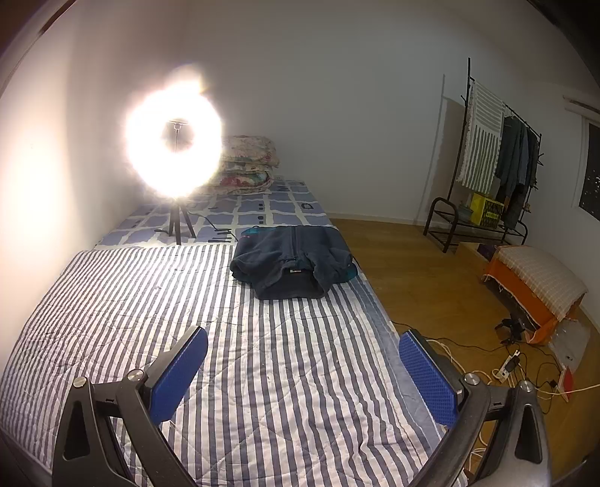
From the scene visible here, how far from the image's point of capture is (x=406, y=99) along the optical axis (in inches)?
64.81

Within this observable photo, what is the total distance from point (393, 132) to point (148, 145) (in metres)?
2.019

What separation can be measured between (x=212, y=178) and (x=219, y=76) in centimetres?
96.8

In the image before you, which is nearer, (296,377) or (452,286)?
(296,377)

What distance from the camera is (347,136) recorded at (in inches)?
69.96

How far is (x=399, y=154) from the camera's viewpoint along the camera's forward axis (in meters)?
1.940

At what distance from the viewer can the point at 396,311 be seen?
42.29 inches

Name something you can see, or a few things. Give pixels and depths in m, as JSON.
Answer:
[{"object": "quilt", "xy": [281, 374], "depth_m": 0.360}, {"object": "jacket", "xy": [292, 262], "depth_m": 0.542}]

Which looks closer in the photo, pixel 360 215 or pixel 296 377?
pixel 296 377

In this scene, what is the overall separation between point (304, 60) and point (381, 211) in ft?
5.284

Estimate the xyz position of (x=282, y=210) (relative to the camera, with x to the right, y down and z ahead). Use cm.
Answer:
(-8.8, -24.5, 112.5)

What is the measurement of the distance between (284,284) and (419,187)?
2.217 metres

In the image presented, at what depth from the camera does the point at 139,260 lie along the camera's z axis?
2.023 ft

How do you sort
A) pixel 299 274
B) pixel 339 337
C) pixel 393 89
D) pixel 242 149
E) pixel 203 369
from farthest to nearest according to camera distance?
1. pixel 393 89
2. pixel 242 149
3. pixel 299 274
4. pixel 339 337
5. pixel 203 369

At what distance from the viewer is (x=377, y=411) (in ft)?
0.987

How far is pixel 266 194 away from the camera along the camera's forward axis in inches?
53.45

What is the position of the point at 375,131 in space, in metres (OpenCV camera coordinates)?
(0.661, -1.153, 1.787)

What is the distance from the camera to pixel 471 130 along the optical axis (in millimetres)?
1434
